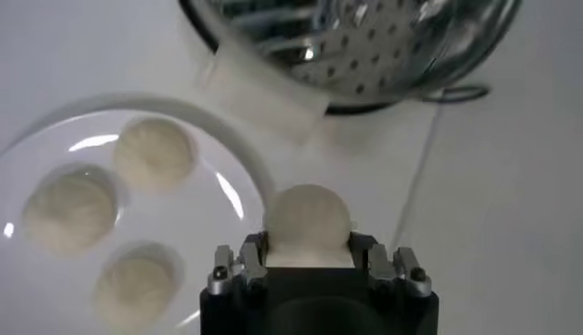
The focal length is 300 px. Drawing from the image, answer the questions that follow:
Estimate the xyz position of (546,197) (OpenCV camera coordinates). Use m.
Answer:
(0.493, 0.057, 0.579)

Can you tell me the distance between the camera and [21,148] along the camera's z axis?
315 mm

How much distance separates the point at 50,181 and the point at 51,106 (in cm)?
8.7

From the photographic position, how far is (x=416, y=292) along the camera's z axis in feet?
0.465

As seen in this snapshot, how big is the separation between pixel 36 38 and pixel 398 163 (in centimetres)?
51.1

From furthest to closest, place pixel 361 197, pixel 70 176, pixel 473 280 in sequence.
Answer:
pixel 473 280
pixel 361 197
pixel 70 176

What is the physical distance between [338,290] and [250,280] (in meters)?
0.043

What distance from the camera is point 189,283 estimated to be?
39.6 cm

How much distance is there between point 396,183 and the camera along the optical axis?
0.493 meters

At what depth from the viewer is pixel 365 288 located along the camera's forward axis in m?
0.147

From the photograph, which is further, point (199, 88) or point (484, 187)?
point (484, 187)

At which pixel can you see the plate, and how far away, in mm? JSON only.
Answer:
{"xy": [238, 171], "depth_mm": 394}

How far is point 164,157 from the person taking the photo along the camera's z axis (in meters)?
0.372

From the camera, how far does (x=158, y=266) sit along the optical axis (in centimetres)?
38.1

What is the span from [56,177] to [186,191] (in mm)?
142

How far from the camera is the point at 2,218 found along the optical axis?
1.053ft

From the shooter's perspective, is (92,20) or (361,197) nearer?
(92,20)

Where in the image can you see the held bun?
(307,218)

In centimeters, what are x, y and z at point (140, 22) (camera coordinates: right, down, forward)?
(-19.4, -18.4, 37.1)
